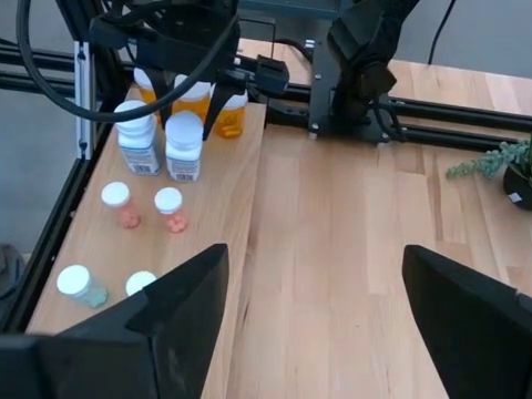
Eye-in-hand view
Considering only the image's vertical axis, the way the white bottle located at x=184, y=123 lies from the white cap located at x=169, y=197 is up.
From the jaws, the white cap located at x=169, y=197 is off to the left as seen in the photo.
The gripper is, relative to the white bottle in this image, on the right.
